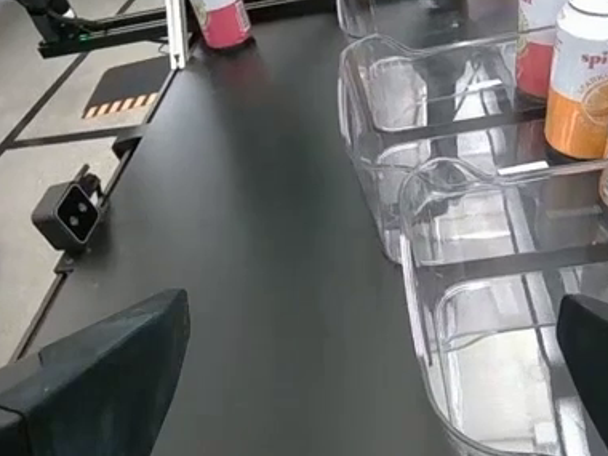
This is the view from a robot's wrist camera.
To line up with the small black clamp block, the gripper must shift left.
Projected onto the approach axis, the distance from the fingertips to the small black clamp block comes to 32.6 centimeters.
